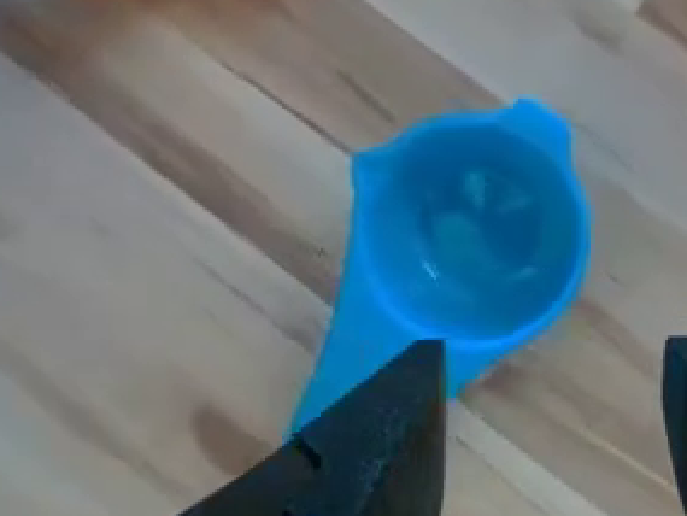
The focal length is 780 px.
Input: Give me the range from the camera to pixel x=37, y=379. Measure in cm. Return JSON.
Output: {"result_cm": 31.3}
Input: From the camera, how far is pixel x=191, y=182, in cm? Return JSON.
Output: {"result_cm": 27.8}
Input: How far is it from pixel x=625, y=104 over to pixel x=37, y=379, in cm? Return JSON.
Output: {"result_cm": 23.2}
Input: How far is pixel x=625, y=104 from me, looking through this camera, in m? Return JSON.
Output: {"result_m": 0.224}
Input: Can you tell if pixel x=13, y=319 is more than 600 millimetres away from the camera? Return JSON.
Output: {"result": false}
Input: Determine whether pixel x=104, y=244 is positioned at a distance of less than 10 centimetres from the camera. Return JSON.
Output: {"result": false}
